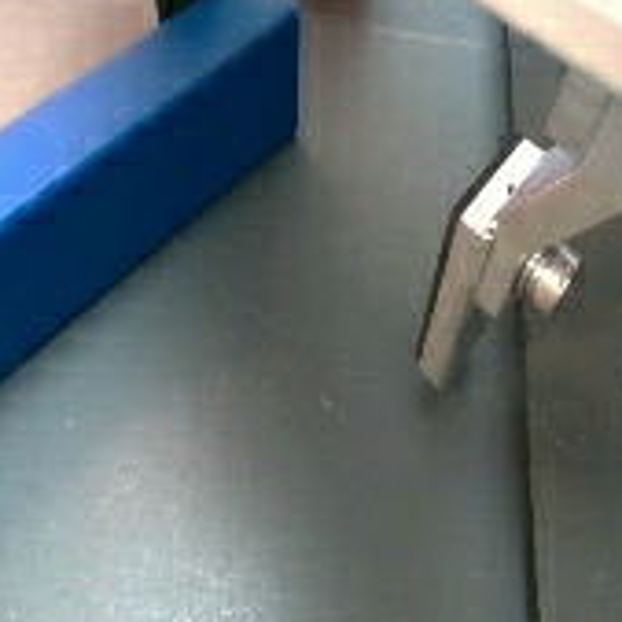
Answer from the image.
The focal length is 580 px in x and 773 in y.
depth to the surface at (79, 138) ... 12.5 cm.
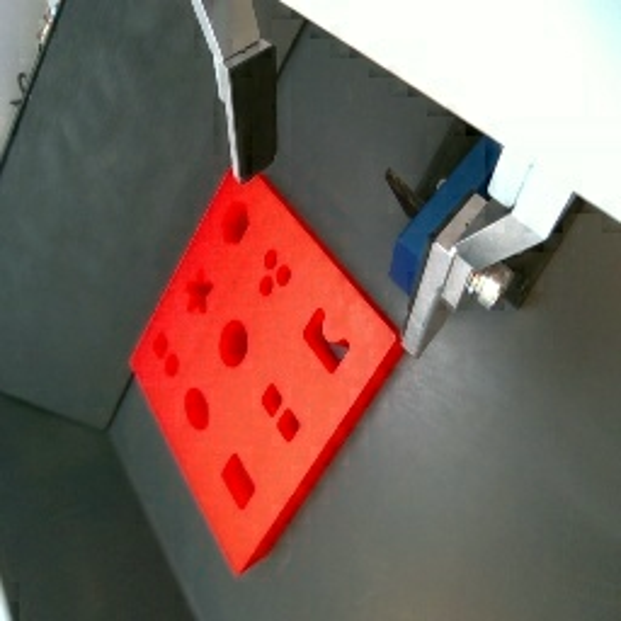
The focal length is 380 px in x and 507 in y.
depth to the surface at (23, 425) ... 48.4 cm.
